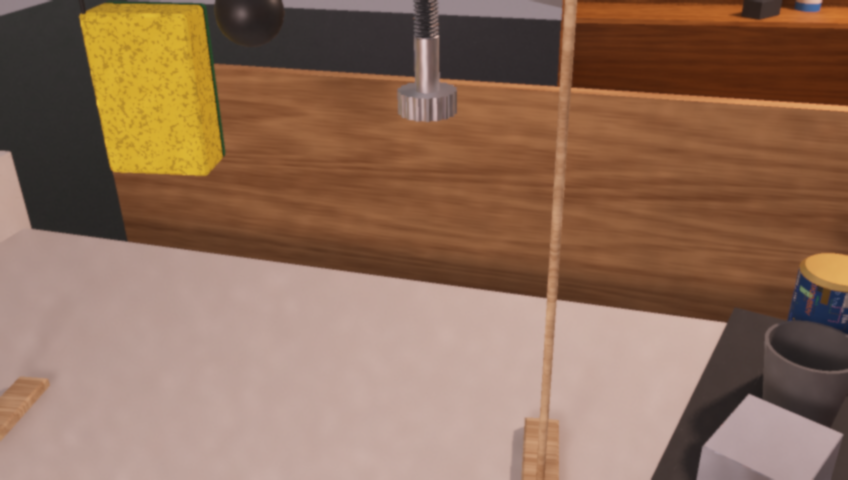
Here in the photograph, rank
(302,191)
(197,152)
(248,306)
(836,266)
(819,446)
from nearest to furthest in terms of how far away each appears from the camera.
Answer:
(197,152) → (819,446) → (836,266) → (248,306) → (302,191)

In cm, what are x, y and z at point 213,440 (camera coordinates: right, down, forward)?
(-18.6, 17.7, 71.6)

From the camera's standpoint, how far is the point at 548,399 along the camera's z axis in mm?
606

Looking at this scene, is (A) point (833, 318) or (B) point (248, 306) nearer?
(A) point (833, 318)

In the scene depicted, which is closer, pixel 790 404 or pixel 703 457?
pixel 703 457

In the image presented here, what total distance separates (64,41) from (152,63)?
4.656 metres

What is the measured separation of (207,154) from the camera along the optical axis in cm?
55.9

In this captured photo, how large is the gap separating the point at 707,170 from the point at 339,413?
1.882 feet

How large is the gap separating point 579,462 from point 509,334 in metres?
0.196

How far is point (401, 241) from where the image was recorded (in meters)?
1.203

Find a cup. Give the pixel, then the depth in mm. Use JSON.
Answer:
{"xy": [801, 382], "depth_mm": 660}

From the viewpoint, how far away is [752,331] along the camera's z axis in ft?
2.783

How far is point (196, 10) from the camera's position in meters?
0.530

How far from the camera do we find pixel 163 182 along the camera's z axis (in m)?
1.281

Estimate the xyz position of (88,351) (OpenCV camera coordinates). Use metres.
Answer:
(-0.348, 0.116, 0.841)

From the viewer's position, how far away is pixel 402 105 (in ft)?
1.682

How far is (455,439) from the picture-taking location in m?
0.712

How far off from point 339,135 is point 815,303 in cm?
67.2
